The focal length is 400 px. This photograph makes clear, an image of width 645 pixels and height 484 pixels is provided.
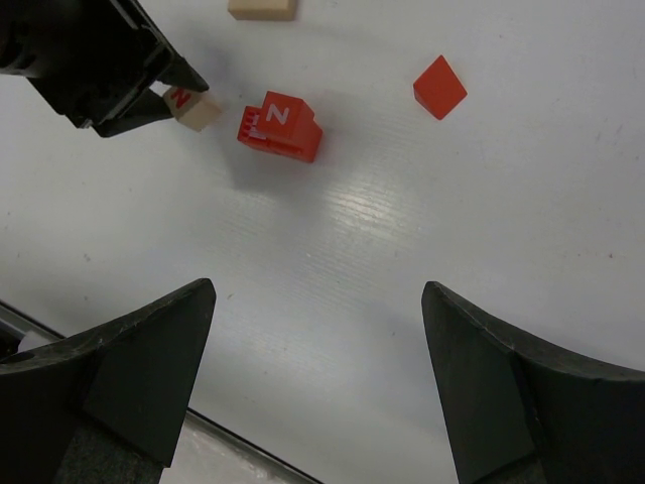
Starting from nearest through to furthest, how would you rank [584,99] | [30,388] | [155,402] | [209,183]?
[30,388], [155,402], [584,99], [209,183]

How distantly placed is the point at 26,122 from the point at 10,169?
0.06 m

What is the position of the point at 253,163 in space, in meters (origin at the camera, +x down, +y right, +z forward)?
(-0.067, -0.069, 0.350)

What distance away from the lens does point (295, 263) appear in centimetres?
33.5

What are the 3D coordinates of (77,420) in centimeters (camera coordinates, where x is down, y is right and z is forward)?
(3.3, -4.6, 7.1)

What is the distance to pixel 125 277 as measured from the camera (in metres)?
0.38

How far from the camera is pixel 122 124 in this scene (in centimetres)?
27.2

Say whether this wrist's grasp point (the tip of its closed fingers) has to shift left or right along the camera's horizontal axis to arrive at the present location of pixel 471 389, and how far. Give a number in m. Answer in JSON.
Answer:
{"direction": "right", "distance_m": 0.040}

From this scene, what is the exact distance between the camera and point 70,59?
216 millimetres

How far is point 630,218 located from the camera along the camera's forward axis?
0.891ft

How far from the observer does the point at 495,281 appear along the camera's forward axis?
0.29m

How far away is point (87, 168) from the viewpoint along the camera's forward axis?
1.309ft

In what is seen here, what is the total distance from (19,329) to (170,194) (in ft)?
0.73

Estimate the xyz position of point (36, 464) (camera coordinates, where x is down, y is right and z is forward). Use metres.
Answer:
(0.037, -0.049, 0.065)

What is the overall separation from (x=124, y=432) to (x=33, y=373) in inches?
1.28

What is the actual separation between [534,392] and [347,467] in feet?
0.97

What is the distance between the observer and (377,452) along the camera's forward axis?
31.0 cm

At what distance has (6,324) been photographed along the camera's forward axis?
0.41m

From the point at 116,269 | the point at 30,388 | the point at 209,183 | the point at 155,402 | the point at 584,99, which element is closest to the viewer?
the point at 30,388

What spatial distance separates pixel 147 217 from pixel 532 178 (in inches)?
13.25

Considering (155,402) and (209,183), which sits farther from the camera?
(209,183)

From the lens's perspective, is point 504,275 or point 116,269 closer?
point 504,275

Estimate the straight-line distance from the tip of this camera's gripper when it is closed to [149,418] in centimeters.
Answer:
6.9

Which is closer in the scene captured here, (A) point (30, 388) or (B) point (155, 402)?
(A) point (30, 388)

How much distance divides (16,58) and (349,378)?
0.29 m

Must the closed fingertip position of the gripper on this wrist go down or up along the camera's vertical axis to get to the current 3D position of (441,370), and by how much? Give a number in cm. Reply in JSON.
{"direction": "down", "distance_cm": 2.2}

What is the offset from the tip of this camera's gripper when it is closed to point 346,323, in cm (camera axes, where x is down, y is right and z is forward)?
(4.9, 1.8, 17.2)
